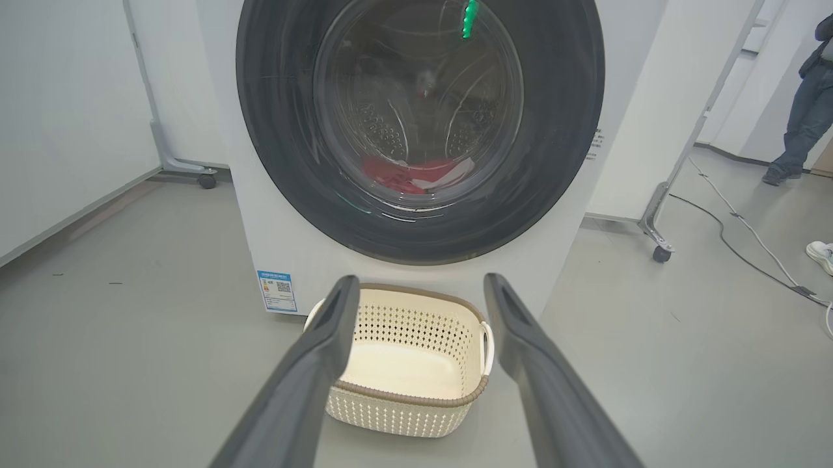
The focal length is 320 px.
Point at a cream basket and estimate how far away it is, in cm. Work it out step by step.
Location: (412, 382)
Edge pixels: (395, 433), (434, 293)
Span in pixels = √((434 − 395)² + (433 − 293)²) = 145 px
Real span ≈ 23.4 cm
Distance = focal length × real span ÷ span in pixels = 320 × 23.4 ÷ 145 = 51.6 cm
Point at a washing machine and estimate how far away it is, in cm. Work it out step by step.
Location: (420, 112)
Edge pixels: (228, 157), (604, 157)
Span in pixels = 604 − 228 = 376 px
Real span ≈ 55.3 cm
Distance = focal length × real span ÷ span in pixels = 320 × 55.3 ÷ 376 = 47.1 cm
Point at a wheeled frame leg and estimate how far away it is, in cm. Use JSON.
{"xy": [664, 251], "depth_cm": 104.2}
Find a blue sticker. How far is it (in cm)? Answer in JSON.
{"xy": [276, 281], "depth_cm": 59.9}
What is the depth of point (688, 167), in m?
2.081
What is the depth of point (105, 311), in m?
0.624
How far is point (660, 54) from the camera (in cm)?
84.1
